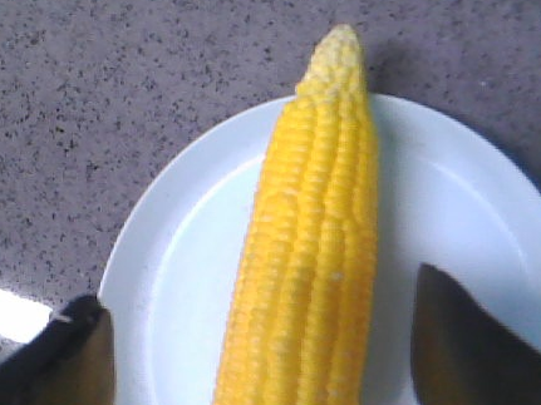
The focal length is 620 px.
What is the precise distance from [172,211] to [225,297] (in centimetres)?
4.3

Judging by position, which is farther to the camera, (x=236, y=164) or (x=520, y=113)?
(x=236, y=164)

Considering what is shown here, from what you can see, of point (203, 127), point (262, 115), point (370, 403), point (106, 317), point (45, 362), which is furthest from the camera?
point (203, 127)

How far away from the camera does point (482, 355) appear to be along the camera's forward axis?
8.9 cm

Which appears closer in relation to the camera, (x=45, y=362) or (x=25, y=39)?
(x=45, y=362)

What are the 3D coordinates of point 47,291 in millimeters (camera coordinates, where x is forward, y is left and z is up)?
(294, 106, -42)

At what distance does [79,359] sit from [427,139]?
157 millimetres

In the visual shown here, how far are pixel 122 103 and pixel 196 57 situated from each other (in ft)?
0.146

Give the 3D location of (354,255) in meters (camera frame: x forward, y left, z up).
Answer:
(0.195, -0.026, -0.016)

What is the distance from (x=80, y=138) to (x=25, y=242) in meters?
0.058

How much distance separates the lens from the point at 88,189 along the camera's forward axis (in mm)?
297

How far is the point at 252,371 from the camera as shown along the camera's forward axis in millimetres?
188

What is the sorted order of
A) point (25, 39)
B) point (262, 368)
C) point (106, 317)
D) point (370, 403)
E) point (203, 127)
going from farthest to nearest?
1. point (25, 39)
2. point (203, 127)
3. point (370, 403)
4. point (262, 368)
5. point (106, 317)

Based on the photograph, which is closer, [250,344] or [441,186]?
[250,344]

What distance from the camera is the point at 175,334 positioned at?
255 millimetres

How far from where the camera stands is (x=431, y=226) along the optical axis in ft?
0.733

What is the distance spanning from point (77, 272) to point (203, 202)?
2.95 inches

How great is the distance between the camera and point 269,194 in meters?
0.207

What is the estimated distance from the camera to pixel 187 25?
0.296 meters

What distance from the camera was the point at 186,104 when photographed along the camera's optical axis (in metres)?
0.286

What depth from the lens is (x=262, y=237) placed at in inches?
7.96

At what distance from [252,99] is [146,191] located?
0.203 ft

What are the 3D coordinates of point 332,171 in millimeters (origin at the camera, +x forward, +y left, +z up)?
(199, -20, 10)
